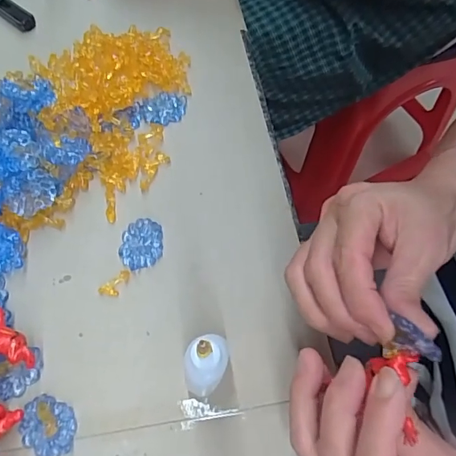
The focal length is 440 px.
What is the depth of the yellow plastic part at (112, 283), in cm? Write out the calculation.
Endpoints: (100, 294), (130, 271)
True size ≈ 2.7 cm
Size in the image = √((130 - 100)² + (294 - 271)²) = 38 px
Depth = focal length · true size / size in the image = 440 · 2.7 / 38 = 31.3 cm
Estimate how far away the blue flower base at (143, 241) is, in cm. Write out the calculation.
Endpoints: (140, 218), (140, 269)
True size ≈ 3.7 cm
Size in the image = 269 - 218 = 51 px
Depth = focal length · true size / size in the image = 440 · 3.7 / 51 = 31.9 cm
